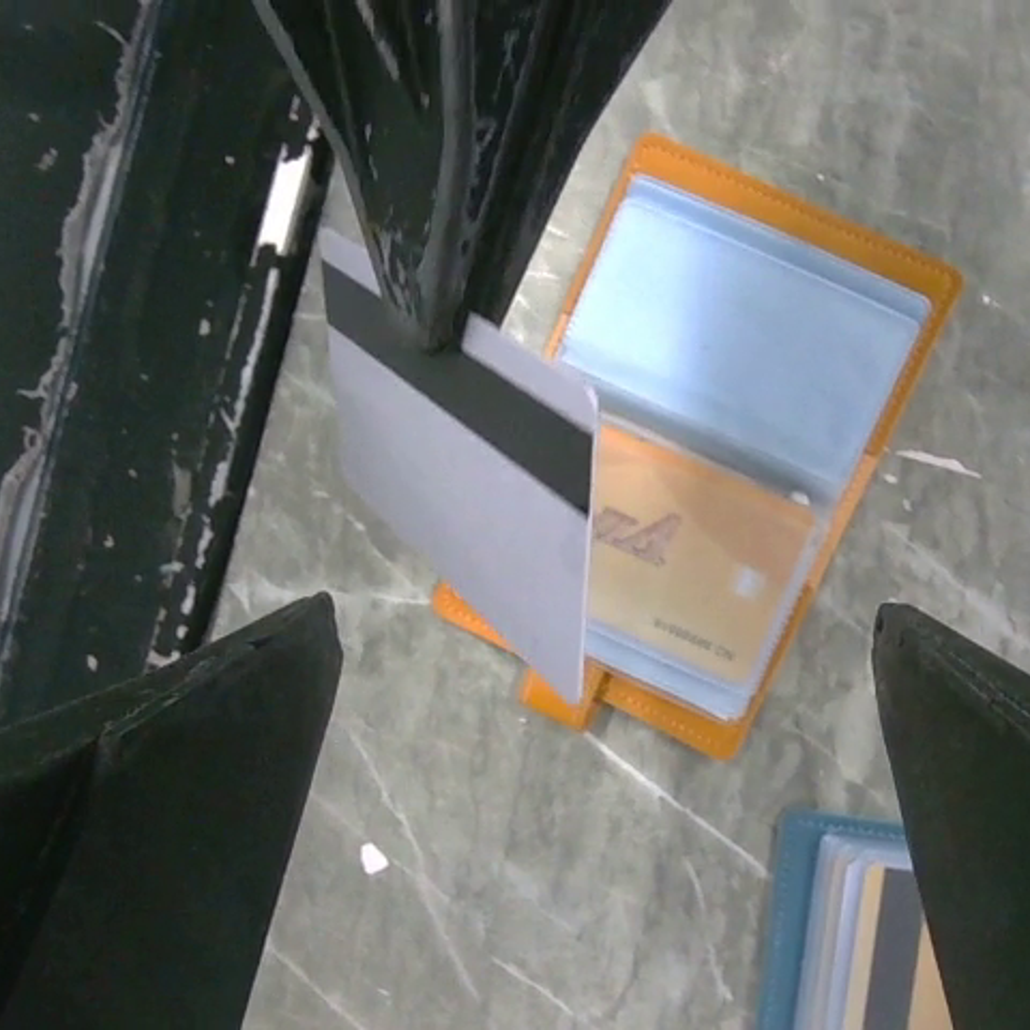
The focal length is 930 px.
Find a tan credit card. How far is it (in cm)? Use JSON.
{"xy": [696, 535], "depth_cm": 27.1}
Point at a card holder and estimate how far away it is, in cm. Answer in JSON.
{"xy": [754, 316], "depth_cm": 27.0}
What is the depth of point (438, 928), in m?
0.298
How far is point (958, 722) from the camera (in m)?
0.107
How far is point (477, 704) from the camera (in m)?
0.294
